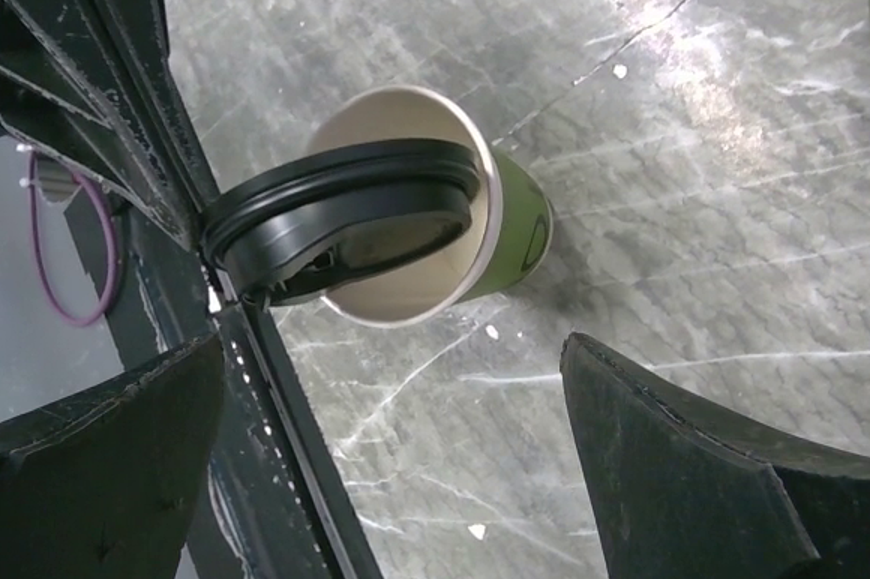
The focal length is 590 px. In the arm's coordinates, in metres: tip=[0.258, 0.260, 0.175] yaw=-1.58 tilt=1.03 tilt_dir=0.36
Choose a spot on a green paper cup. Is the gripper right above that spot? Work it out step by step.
Green paper cup: pixel (504, 245)
Spot straight below the gripper: (578, 324)
Gap right in the image ≈ -0.003 m
Gap up in the image ≈ 0.033 m
Image right, in the arm's axes = (cos(yaw), sin(yaw)) = (cos(-1.58), sin(-1.58)) = (-0.009, -1.000)
Image up, in the arm's axes = (-sin(yaw), cos(yaw)) = (1.000, -0.009)
Move = gap right · image right + gap up · image up = -0.003 · (-0.009, -1.000) + 0.033 · (1.000, -0.009) = (0.033, 0.003) m
New position = tip + move = (0.258, 0.260) + (0.033, 0.003) = (0.291, 0.263) m
Distance to move = √(0.033² + 0.003²) = 0.033 m
Lined up (within 0.02 m)? 0.033 ≥ 0.02, so no
